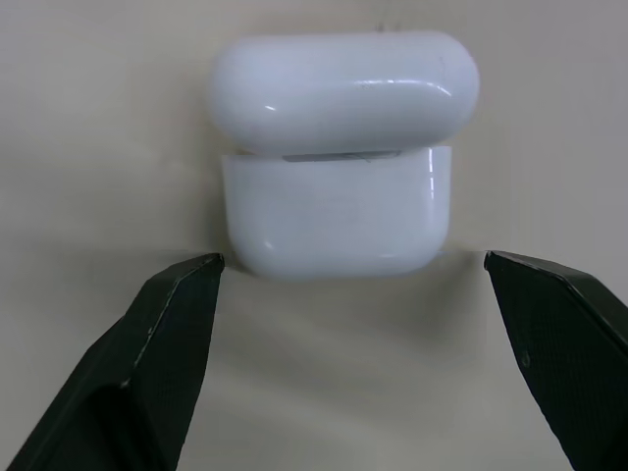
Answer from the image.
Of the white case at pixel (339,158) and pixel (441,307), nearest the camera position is the white case at pixel (339,158).
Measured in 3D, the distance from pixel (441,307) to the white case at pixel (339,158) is 51mm.
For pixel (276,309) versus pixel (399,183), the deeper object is pixel (276,309).
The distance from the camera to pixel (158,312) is 65mm.
